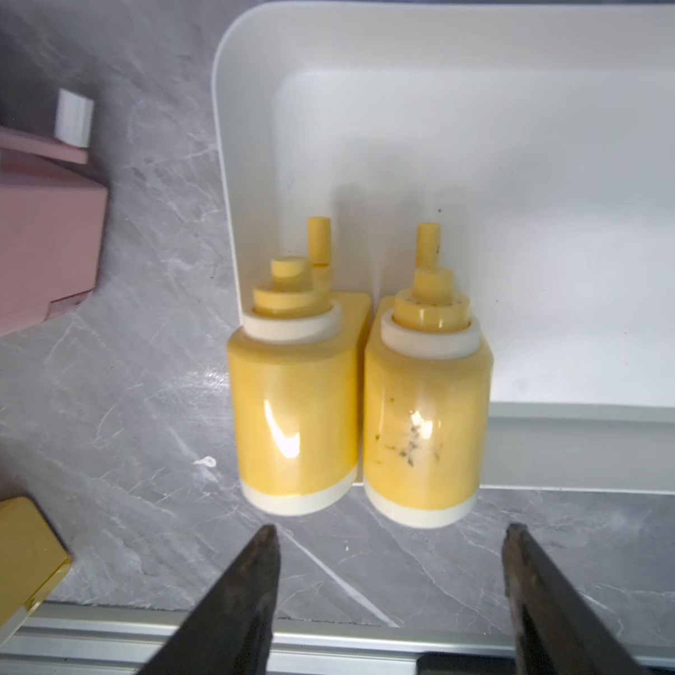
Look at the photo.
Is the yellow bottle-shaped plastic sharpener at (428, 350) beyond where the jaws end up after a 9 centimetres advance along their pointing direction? no
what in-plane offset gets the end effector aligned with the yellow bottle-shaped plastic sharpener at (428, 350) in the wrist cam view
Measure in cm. right 1 centimetre / up 3 centimetres
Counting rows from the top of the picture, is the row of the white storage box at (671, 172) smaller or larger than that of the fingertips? smaller
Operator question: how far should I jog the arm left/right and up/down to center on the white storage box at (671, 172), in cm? right 13 centimetres / up 7 centimetres
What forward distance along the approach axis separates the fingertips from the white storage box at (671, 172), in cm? roughly 13 centimetres
